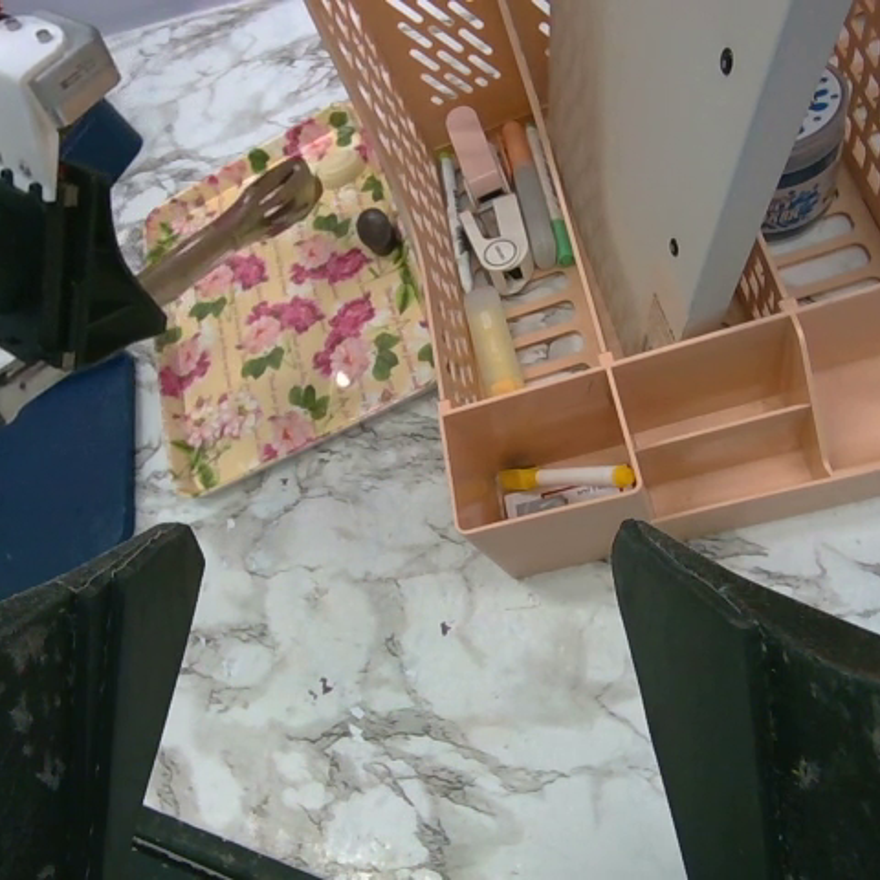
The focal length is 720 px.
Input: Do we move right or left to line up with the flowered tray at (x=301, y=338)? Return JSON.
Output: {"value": "left"}
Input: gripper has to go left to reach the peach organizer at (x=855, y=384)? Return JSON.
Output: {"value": false}
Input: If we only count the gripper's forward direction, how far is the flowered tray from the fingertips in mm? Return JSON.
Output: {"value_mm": 311}
